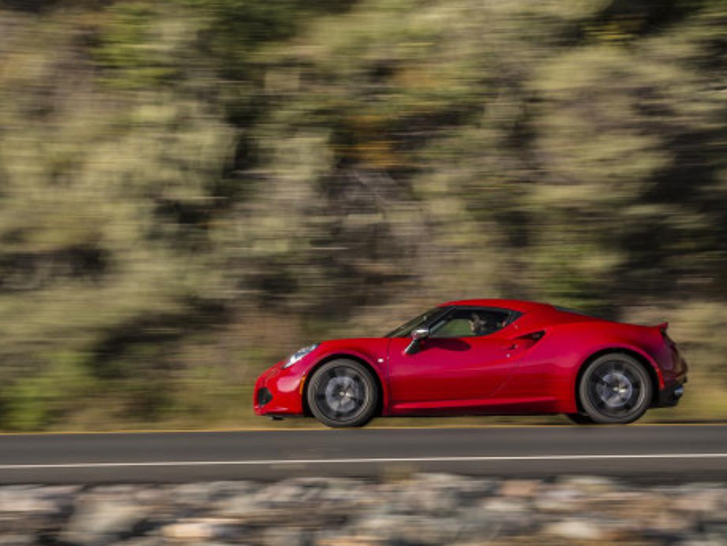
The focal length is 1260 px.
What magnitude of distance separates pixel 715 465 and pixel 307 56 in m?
9.31

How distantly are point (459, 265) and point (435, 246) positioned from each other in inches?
17.1

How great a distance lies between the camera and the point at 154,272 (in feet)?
50.7

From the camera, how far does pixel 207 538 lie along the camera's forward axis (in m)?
7.11

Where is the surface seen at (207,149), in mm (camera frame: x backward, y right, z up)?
(-15801, -1949, 1534)

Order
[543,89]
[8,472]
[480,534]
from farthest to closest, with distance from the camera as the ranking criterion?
[543,89] > [8,472] > [480,534]

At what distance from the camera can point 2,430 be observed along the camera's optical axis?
13984 millimetres

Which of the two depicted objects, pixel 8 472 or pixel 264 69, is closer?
pixel 8 472

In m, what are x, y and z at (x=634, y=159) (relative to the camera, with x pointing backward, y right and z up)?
(-15.05, 3.24, 1.36)

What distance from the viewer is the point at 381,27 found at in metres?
16.4

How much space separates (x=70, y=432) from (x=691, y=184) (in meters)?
8.15

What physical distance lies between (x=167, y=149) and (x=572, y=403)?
22.1 feet

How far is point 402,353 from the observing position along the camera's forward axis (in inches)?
446

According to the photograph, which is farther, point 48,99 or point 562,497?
point 48,99

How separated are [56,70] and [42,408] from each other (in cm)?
485

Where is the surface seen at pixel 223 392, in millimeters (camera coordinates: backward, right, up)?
(-14608, -1616, -1379)

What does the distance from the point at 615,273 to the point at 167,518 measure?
31.9ft

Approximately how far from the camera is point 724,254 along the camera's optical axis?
16.4 m

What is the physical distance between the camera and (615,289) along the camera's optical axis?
16043 millimetres

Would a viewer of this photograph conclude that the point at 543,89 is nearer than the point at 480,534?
No

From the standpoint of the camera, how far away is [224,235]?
52.1ft

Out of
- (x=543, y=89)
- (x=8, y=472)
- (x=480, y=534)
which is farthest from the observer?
(x=543, y=89)

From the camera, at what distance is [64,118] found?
644 inches
